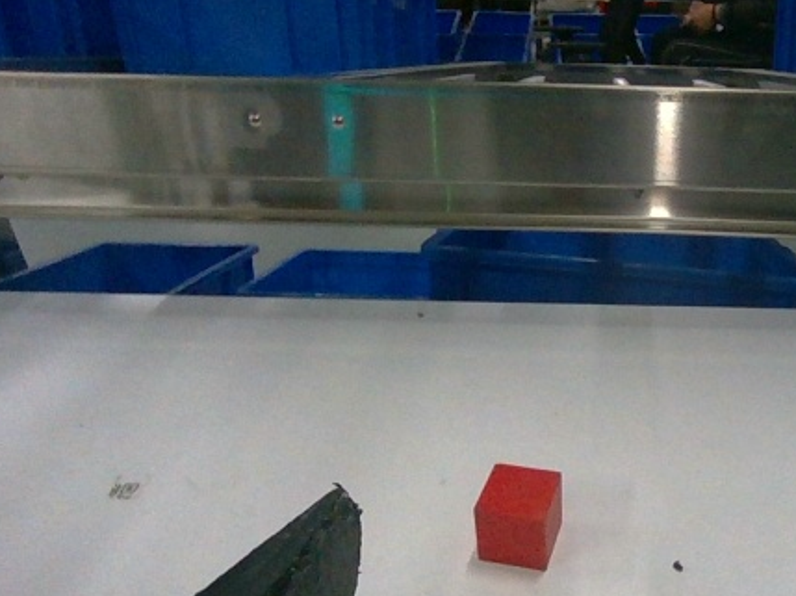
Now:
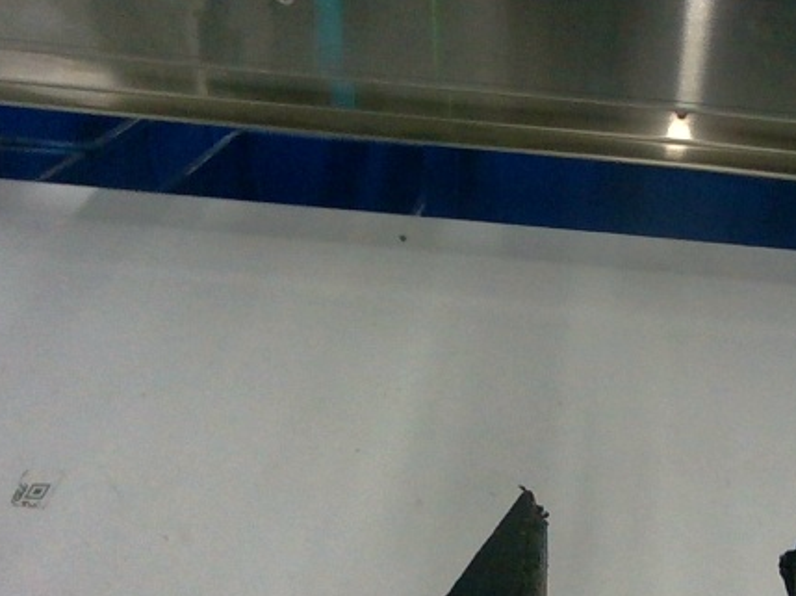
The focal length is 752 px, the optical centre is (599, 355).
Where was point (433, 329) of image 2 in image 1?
[448, 371]
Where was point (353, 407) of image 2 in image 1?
[385, 423]
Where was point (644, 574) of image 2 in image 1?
[632, 518]
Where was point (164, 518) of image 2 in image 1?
[233, 502]
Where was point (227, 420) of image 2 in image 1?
[282, 437]
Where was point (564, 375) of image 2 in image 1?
[558, 395]
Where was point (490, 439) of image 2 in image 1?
[500, 438]
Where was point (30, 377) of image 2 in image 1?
[120, 418]
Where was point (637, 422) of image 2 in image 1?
[620, 422]
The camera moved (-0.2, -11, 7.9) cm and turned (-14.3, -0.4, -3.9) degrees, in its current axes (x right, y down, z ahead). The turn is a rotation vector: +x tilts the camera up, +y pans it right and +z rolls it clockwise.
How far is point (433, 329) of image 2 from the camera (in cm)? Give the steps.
Match in image 1: (448, 371)
Lens distortion: small
With the camera's turn undone = (448, 371) rotated by (14.3, 0.4, 3.9) degrees = (455, 170)
Disparity in y = 170 - 329 = -159 px
Pixels from centre = 170 - 355 = -185 px
Depth = (focal length * move down - pixels from centre * move ahead) / disparity = (752 * (-11) - (-185) * 7.9) / (-159) = (-8272 - (-1461.5)) / (-159) = -6810.5 / (-159) = 42.8 cm
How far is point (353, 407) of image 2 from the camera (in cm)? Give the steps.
Match in image 1: (385, 423)
Lens distortion: small
With the camera's turn undone = (385, 423) rotated by (14.3, 0.4, 3.9) degrees = (391, 219)
Disparity in y = 219 - 407 = -188 px
Pixels from centre = 219 - 355 = -136 px
Depth = (focal length * move down - pixels from centre * move ahead) / disparity = (752 * (-11) - (-136) * 7.9) / (-188) = (-8272 - (-1074.4)) / (-188) = -7197.6 / (-188) = 38.3 cm
